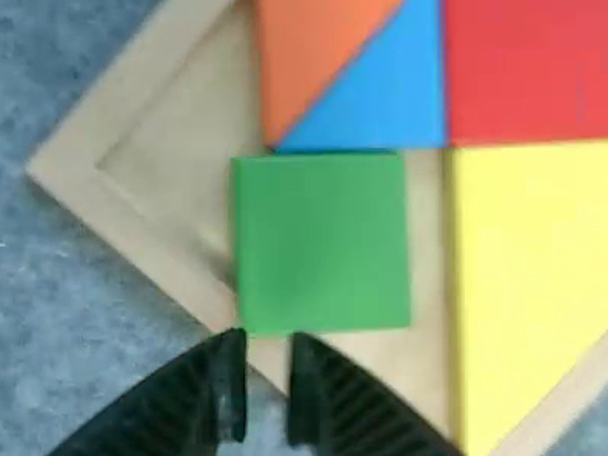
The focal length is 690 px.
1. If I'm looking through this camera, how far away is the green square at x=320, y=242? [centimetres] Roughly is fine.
I'd estimate 14 cm.
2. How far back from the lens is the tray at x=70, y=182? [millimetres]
141 mm, roughly.
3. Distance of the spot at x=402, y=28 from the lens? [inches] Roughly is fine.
It's 5 in away.
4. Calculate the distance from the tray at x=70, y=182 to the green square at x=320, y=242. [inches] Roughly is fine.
I get 2 in.
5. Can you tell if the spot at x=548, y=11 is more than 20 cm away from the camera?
no
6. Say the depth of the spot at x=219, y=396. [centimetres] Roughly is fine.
Approximately 11 cm.
